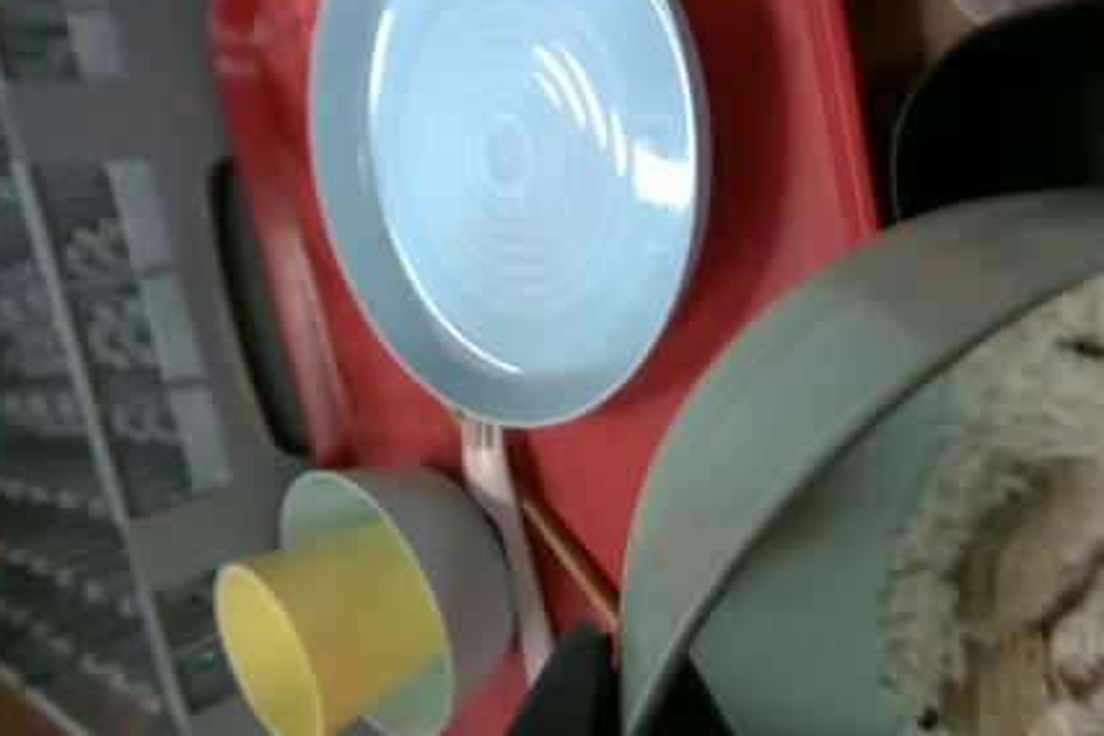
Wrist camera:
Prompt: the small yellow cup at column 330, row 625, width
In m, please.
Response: 0.066 m

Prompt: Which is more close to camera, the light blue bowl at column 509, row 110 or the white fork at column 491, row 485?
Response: the light blue bowl

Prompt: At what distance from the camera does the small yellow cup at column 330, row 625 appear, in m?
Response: 0.301 m

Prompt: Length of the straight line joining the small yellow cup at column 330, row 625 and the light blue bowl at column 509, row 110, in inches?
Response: 7.6 in

